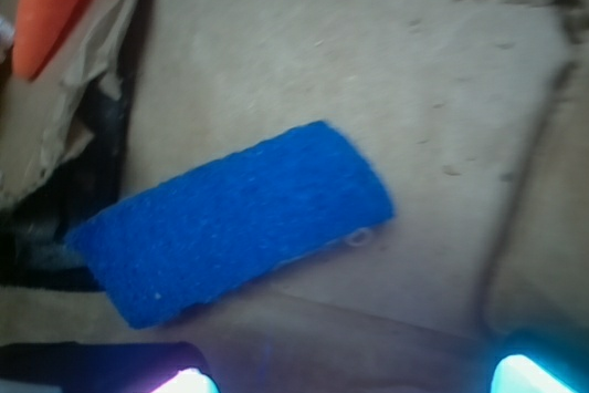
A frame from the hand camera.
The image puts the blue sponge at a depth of 76 mm.
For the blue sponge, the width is 27 mm.
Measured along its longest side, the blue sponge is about 66 mm.
